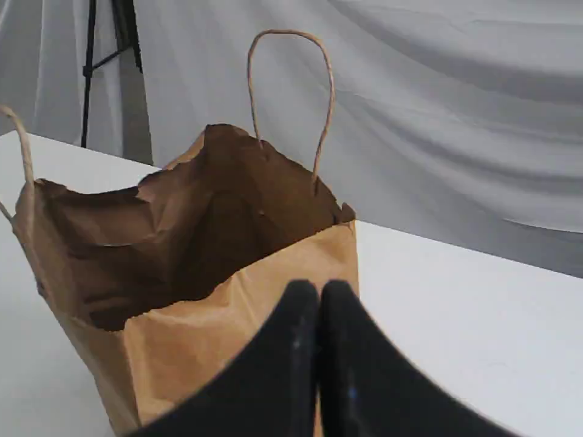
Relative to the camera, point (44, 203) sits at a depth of 40 centimetres.
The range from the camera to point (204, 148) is 45 centimetres.
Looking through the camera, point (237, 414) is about 7 centimetres away.
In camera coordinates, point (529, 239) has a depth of 130 centimetres.
